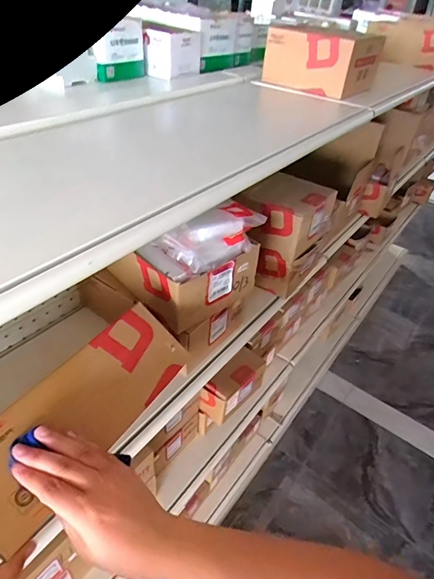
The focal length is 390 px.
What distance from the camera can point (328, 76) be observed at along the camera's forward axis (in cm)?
74.2

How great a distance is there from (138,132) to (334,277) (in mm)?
817

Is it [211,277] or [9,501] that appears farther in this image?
[211,277]

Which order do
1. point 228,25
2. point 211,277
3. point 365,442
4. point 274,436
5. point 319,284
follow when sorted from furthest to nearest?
1. point 365,442
2. point 274,436
3. point 319,284
4. point 228,25
5. point 211,277

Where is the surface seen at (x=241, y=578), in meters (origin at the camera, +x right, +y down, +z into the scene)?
(0.021, 0.247, 0.334)

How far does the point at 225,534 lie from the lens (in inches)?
13.99

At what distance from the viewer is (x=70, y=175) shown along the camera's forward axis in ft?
2.88

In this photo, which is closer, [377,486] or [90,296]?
[90,296]

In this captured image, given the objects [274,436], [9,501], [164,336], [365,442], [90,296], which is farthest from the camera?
[365,442]

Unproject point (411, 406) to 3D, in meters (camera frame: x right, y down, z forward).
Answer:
(0.968, 0.584, 1.947)

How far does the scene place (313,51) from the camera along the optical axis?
73.5cm

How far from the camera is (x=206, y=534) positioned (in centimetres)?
35.3

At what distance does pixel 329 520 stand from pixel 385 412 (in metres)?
0.58

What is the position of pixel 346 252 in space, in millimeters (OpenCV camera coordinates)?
(453, -128, 1370)

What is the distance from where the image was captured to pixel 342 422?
5.856 feet

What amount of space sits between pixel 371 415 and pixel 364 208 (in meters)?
1.13

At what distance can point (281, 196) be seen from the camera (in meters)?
0.74

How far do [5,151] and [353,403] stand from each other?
1730 mm

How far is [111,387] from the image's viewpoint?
0.42 m

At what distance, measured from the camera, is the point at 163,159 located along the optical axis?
3.064ft

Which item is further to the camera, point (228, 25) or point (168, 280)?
point (228, 25)

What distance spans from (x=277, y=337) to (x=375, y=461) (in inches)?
35.30

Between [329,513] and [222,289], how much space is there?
1353 millimetres
